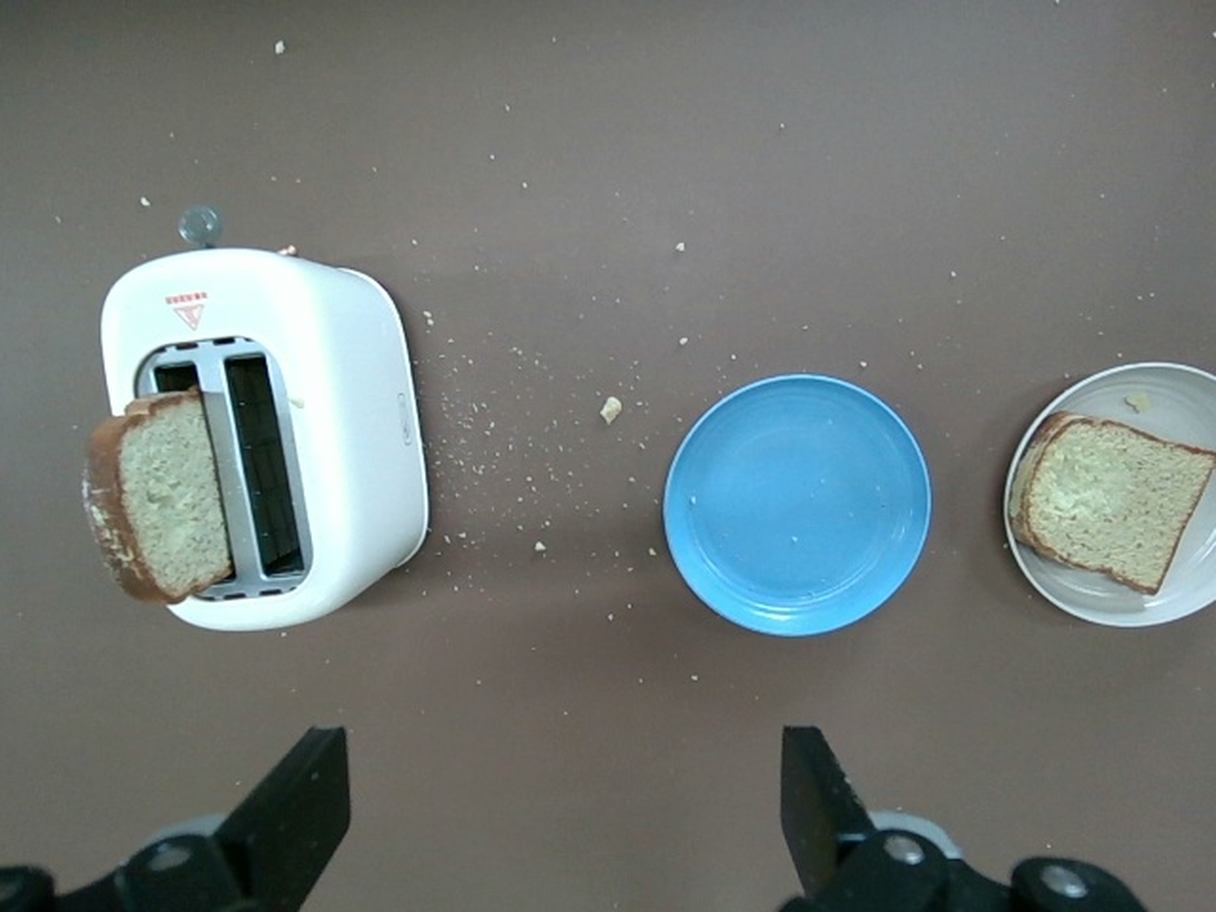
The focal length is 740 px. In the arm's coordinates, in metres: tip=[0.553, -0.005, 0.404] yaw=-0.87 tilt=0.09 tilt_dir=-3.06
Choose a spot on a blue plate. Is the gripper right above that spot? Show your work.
Blue plate: at (795, 502)
Where the gripper would land: (629, 458)
Error right in the image ≈ 0.126 m
Error up in the image ≈ -0.035 m
Image right, in the arm's axes = (cos(yaw), sin(yaw)) = (cos(-0.87), sin(-0.87)) = (0.645, -0.764)
Image up, in the arm's axes = (-sin(yaw), cos(yaw)) = (0.764, 0.645)
Move = error right * image right + error up * image up = 0.126 * (0.645, -0.764) + (-0.035) * (0.764, 0.645) = (0.055, -0.119) m
New position = tip + move = (0.553, -0.005) + (0.055, -0.119) = (0.608, -0.124) m
Distance to move = sqrt(0.055^2 + (-0.119)^2) = 0.131 m
Lined up (within 0.02 m)? 0.131 >= 0.02, so no
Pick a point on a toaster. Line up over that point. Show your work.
Toaster: at (289, 342)
Where the gripper would land: (629, 458)
Error right in the image ≈ -0.181 m
Error up in the image ≈ 0.093 m
Image right, in the arm's axes = (cos(yaw), sin(yaw)) = (cos(-0.87), sin(-0.87)) = (0.645, -0.764)
Image up, in the arm's axes = (-sin(yaw), cos(yaw)) = (0.764, 0.645)
Move = error right * image right + error up * image up = -0.181 * (0.645, -0.764) + 0.093 * (0.764, 0.645) = (-0.046, 0.198) m
New position = tip + move = (0.553, -0.005) + (-0.046, 0.198) = (0.507, 0.193) m
Distance to move = sqrt((-0.046)^2 + 0.198^2) = 0.203 m
Lined up before moving (within 0.02 m)? 0.203 >= 0.02, so no
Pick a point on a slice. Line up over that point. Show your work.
Slice: at (154, 504)
Where the gripper would land: (629, 458)
Error right in the image ≈ -0.234 m
Error up in the image ≈ 0.013 m, after correcting for the viewing angle (in raw pixels, the point is below the landing spot)
Image right, in the arm's axes = (cos(yaw), sin(yaw)) = (cos(-0.87), sin(-0.87)) = (0.645, -0.764)
Image up, in the arm's axes = (-sin(yaw), cos(yaw)) = (0.764, 0.645)
Move = error right * image right + error up * image up = -0.234 * (0.645, -0.764) + 0.013 * (0.764, 0.645) = (-0.141, 0.187) m
New position = tip + move = (0.553, -0.005) + (-0.141, 0.187) = (0.412, 0.182) m
Distance to move = sqrt((-0.141)^2 + 0.187^2) = 0.234 m
Lined up before moving (within 0.02 m)? 0.234 >= 0.02, so no
